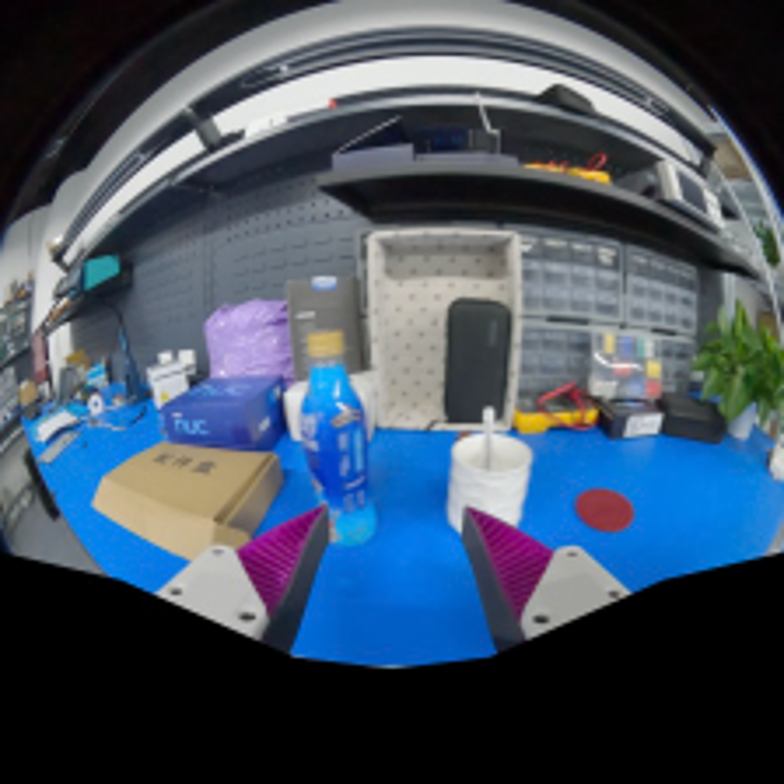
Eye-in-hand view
Give your best guess for how wide the blue label at pixel (337, 453) is. Use mm. A rough figure will do. -> 52
Report the depth value at the blue label at pixel (337, 453). Use mm. A rough figure will do. -> 255
What is the distance between the camera and the white cup at pixel (491, 477) (mm)? A rough figure will do. -> 259
What's the camera's distance to the blue desk at pixel (404, 589) (mm)? A rough figure will do. -> 236
